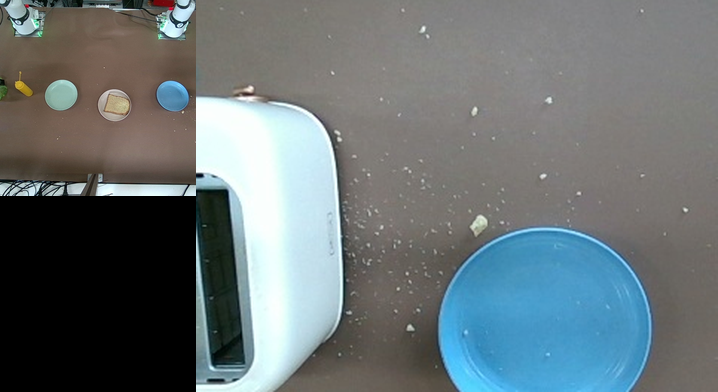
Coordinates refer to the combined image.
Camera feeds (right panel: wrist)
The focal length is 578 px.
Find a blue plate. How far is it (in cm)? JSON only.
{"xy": [546, 327], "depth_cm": 55.5}
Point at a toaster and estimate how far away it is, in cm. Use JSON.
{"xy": [277, 225], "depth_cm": 39.7}
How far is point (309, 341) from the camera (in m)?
0.465
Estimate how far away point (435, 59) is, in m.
0.523
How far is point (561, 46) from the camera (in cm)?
51.8
